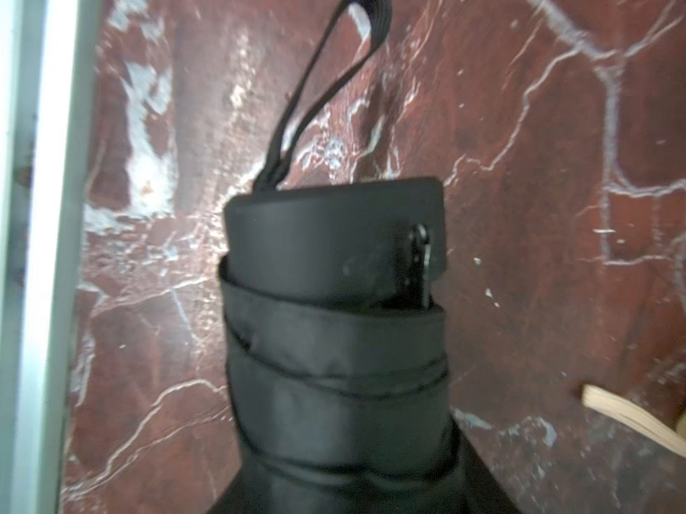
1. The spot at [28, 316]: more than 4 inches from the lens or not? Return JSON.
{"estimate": true}
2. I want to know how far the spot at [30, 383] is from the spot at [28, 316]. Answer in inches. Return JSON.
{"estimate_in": 1.1}
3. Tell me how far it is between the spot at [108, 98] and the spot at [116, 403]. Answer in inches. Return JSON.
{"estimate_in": 4.5}
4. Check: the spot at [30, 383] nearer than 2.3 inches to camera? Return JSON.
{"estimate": false}
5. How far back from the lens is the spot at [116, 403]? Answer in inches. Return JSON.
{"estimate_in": 5.1}
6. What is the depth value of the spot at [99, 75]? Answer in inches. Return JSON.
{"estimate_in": 4.4}
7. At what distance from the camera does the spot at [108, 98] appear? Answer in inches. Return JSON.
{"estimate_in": 4.5}
